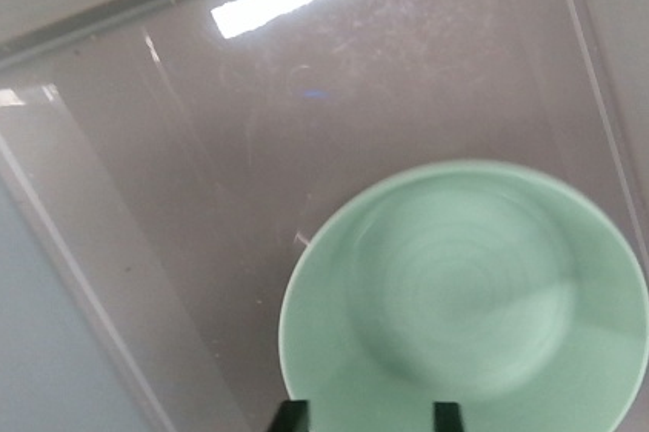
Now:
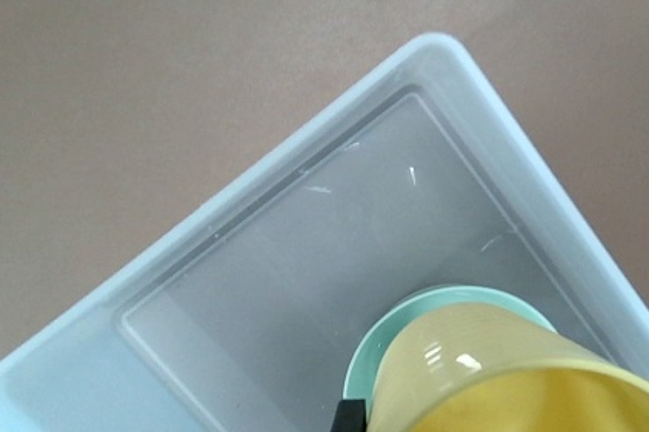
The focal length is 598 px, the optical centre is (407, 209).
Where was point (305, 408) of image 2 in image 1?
[228, 296]
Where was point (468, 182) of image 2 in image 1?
[557, 26]
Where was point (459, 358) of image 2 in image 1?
moved
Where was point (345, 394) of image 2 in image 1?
[295, 289]
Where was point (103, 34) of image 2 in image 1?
out of view
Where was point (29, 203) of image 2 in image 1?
out of view
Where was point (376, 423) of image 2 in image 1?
on the gripper
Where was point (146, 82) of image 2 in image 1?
out of view
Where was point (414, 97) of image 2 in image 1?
out of view
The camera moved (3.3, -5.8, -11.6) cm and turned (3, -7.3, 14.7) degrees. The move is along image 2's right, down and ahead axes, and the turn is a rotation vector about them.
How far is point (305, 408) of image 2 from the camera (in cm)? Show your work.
Match in image 1: (228, 296)
Lens distortion: small
Without the rotation = (228, 296) rotated by (-3, 7.3, -14.7) degrees = (337, 358)
Parallax in y = 358 - 408 = -50 px
Pixels from centre = 358 - 209 = 149 px
Depth = (focal length * move down - pixels from centre * move ahead) / parallax = (598 * (-5.8) - 149 * (-11.6)) / (-50) = (-3468.4 - (-1728.4)) / (-50) = -1740 / (-50) = 34.8 cm
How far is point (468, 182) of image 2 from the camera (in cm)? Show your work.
Match in image 1: (557, 26)
Lens distortion: small
Without the rotation = (557, 26) rotated by (-3, 7.3, -14.7) degrees = (588, 11)
Parallax in y = 11 - 182 = -171 px
Pixels from centre = 11 - 209 = -198 px
Depth = (focal length * move down - pixels from centre * move ahead) / parallax = (598 * (-5.8) - (-198) * (-11.6)) / (-171) = (-3468.4 - 2296.8) / (-171) = -5765.2 / (-171) = 33.7 cm
